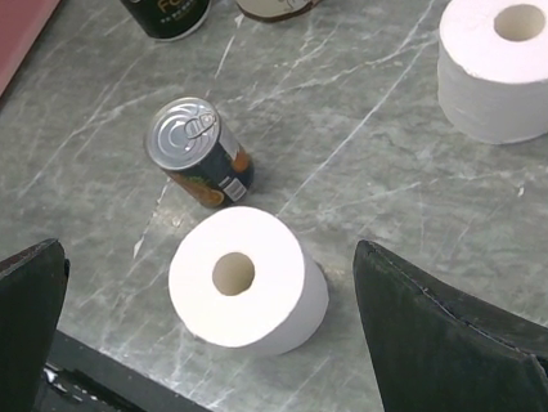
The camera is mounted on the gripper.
- Which sideways direction, right or left, would not bring the gripper nearer to the white paper towel roll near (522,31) as the camera sees it?
- Left
- To tow the white paper towel roll closer to the centre of the photo, which side of it should the rope be tied to, left or right?
- Left
